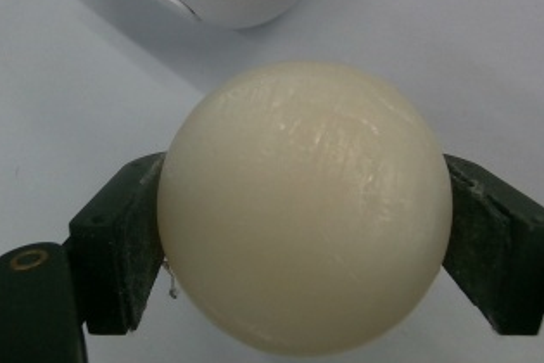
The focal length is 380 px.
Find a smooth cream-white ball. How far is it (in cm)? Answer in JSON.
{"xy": [304, 187], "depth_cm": 7.5}
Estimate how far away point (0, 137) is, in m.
0.183
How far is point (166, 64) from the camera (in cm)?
18.2
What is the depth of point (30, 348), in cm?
4.8
